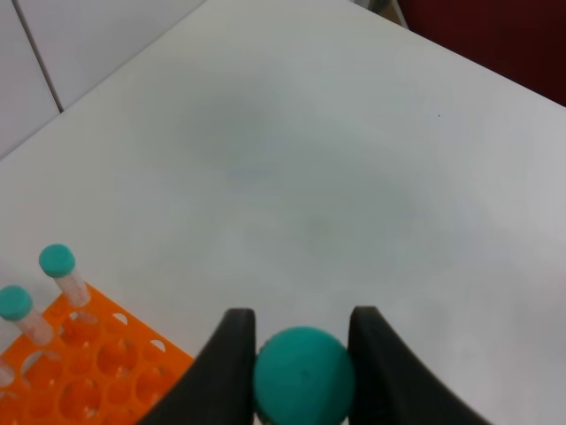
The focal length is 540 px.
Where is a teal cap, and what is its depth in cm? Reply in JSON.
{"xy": [303, 371], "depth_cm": 10.3}
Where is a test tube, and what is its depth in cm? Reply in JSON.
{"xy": [57, 263], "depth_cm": 35.7}
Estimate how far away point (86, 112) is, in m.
0.58
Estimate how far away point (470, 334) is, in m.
0.47
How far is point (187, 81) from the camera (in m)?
0.61
